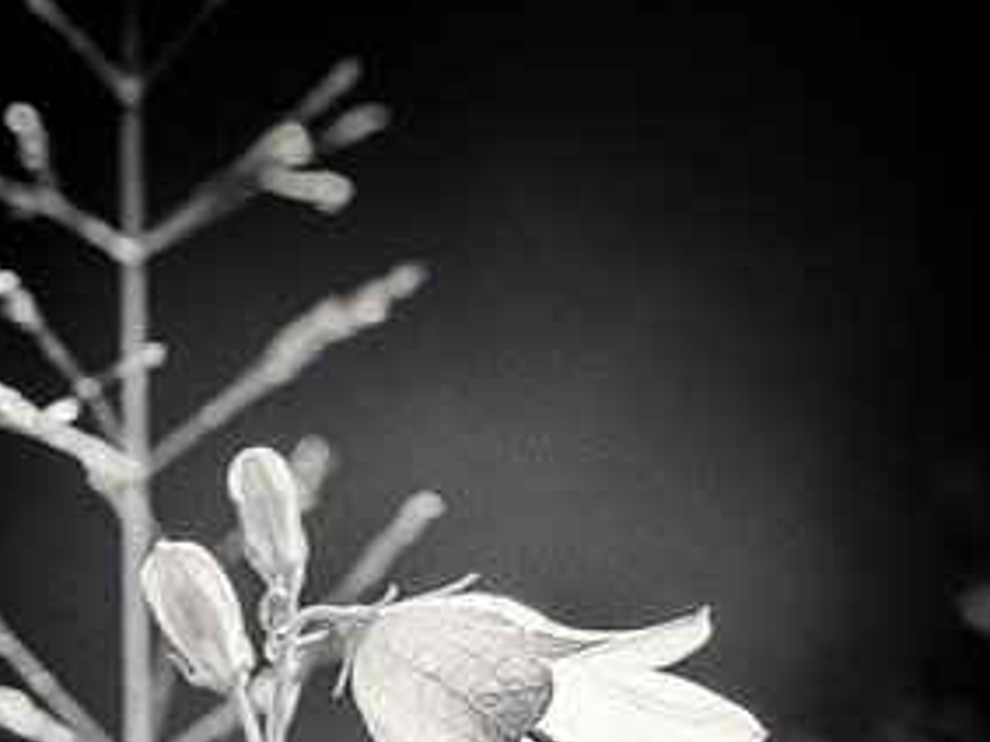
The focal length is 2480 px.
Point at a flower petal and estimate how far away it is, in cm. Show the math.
Pixel: (585, 642)
Endpoints: (446, 607), (704, 642)
Span in pixels = √((704 − 446)² + (642 − 607)²) = 260 px
Real span ≈ 1.8 cm
Distance from the camera = focal length × real span ÷ span in pixels = 2480 × 1.8 ÷ 260 = 17.2 cm
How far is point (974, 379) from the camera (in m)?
0.218
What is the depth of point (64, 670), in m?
0.246
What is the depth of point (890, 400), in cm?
22.0
